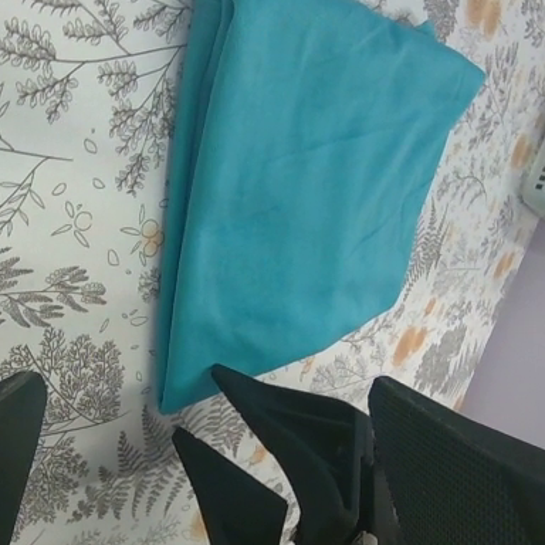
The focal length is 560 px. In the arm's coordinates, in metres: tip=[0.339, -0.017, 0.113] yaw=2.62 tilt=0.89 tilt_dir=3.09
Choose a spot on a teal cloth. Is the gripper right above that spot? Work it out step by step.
Teal cloth: pixel (321, 105)
Going straight down, the gripper lands at: (7, 279)
Error right in the image ≈ 0.169 m
Error up in the image ≈ 0.045 m
Image right, in the arm's axes = (cos(yaw), sin(yaw)) = (cos(2.62), sin(2.62)) = (-0.867, 0.498)
Image up, in the arm's axes = (-sin(yaw), cos(yaw)) = (-0.498, -0.867)
Move = error right × image right + error up × image up = 0.169 × (-0.867, 0.498) + 0.045 × (-0.498, -0.867) = (-0.169, 0.045) m
Goal = tip + move = (0.339, -0.017) + (-0.169, 0.045) = (0.170, 0.028) m
Distance to move = √((-0.169)² + 0.045²) = 0.175 m
Lined up (within 0.02 m)? 0.175 ≥ 0.02, so no
